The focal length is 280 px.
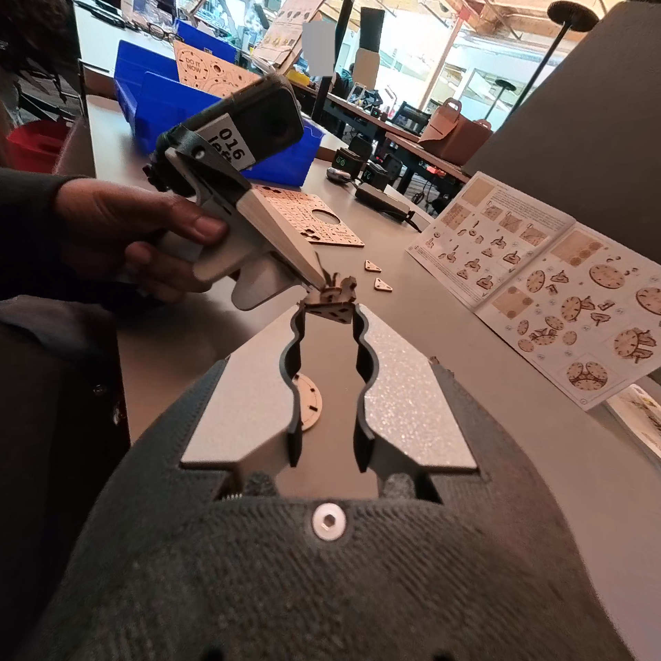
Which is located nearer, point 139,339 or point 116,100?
point 139,339

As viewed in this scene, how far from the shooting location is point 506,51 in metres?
4.637

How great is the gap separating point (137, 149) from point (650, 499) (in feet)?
2.479

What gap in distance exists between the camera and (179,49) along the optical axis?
1.555 ft

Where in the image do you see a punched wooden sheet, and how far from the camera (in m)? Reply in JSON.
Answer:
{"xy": [321, 225], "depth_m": 0.457}

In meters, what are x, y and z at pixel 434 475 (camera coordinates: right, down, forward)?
(0.023, 0.032, 0.062)

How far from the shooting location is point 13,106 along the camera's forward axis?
1.500m

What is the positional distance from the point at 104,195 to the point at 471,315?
43.7 centimetres

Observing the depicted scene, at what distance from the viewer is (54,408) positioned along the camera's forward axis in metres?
0.144

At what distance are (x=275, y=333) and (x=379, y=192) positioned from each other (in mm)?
649

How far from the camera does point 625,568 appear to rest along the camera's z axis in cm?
20.3

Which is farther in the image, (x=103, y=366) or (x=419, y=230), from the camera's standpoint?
(x=419, y=230)

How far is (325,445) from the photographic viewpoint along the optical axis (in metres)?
0.190

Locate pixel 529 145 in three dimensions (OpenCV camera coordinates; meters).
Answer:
(0.311, -0.290, 0.433)

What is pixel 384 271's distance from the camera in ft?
1.394

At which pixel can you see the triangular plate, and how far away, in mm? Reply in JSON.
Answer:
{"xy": [331, 308], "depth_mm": 144}

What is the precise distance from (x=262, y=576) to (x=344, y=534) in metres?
0.014

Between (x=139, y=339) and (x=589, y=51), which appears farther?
(x=589, y=51)

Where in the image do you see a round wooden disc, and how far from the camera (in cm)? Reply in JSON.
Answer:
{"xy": [310, 399], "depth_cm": 21.0}

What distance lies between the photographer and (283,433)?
0.229 ft
